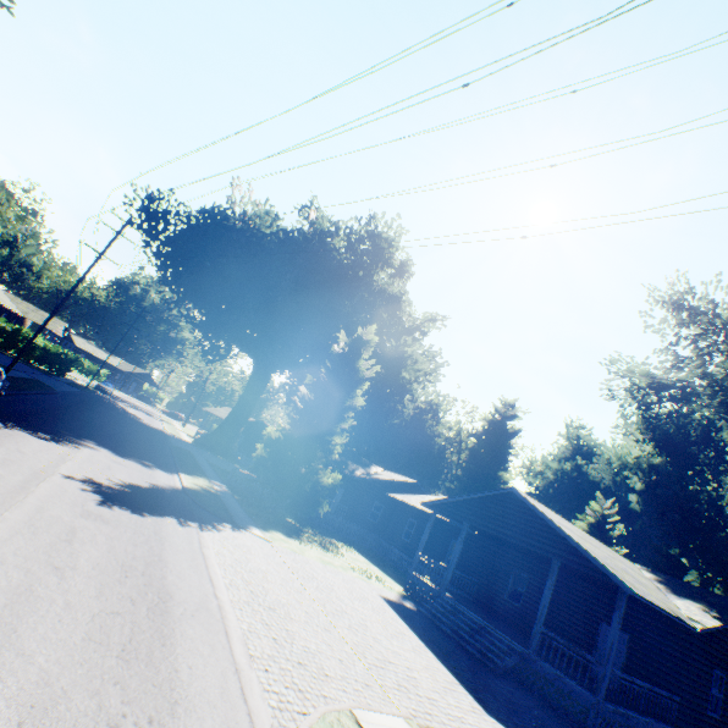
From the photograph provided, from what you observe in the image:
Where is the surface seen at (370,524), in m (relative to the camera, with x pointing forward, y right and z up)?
(33.54, 0.53, -13.66)

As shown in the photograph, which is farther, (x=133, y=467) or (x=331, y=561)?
(x=331, y=561)

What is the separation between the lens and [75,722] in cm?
396

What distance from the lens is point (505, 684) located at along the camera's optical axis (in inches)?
524

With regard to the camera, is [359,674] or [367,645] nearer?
[359,674]

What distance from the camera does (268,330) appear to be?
153 ft

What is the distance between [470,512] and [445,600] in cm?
419

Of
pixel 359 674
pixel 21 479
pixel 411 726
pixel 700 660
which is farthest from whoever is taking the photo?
pixel 700 660

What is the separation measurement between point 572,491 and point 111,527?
64.2m

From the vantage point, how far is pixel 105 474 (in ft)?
44.6

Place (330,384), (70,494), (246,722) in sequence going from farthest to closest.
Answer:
1. (330,384)
2. (70,494)
3. (246,722)

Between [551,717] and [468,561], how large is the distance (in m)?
12.4

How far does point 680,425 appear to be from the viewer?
25.2 m

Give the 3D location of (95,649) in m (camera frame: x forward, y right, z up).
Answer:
(5.11, -3.53, -3.74)

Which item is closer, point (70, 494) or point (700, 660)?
point (70, 494)

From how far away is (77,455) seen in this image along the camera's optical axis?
46.9 feet

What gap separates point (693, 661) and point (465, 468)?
38500 mm

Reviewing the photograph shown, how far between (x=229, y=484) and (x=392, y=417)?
3705cm

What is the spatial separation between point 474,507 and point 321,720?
15504mm

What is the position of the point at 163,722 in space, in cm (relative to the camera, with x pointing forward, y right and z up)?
(452, -233, -413)

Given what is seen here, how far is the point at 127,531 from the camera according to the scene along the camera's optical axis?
955cm

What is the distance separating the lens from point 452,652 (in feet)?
45.4

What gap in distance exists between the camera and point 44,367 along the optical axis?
44.1 m
